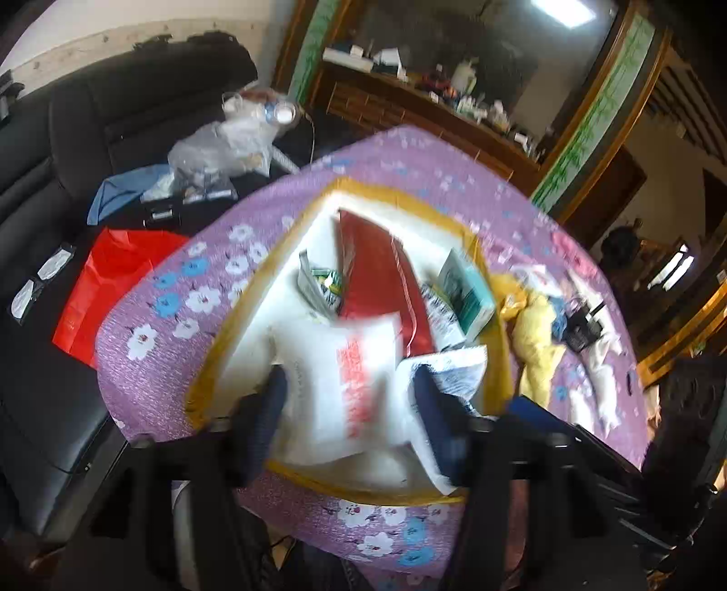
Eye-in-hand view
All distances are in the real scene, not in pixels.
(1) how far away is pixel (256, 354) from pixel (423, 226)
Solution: 23.6 centimetres
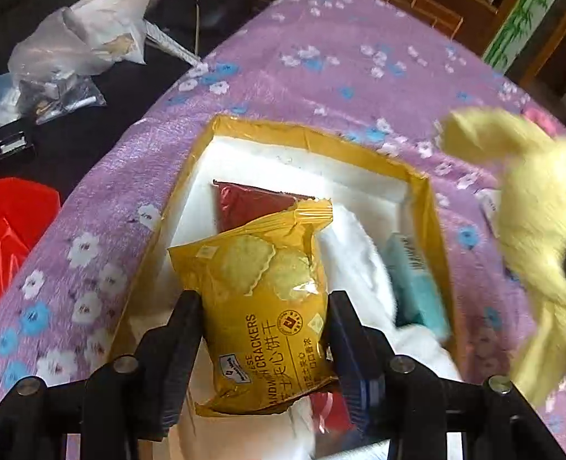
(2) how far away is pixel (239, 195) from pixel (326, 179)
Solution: 8.5 centimetres
